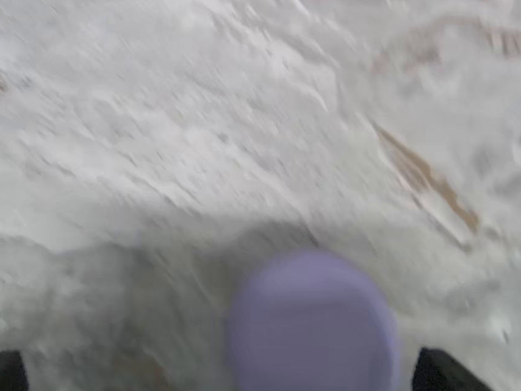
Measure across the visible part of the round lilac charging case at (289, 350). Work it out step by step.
Physical size ≈ 5.0 cm
Edges: (226, 352), (399, 349)
Apparent size = √((399 − 226)² + (352 − 349)²) = 173 px
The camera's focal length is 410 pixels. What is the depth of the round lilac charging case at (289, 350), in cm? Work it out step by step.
Distance = focal length × physical size / apparent size = 410 × 5.0 / 173 = 11.8 cm
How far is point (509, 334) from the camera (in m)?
0.125
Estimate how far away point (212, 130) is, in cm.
17.7
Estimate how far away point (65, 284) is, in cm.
16.0
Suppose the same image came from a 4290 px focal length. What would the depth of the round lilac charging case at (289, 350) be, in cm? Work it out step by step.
Distance = focal length × physical size / apparent size = 4290 × 5.0 / 173 = 124.0 cm
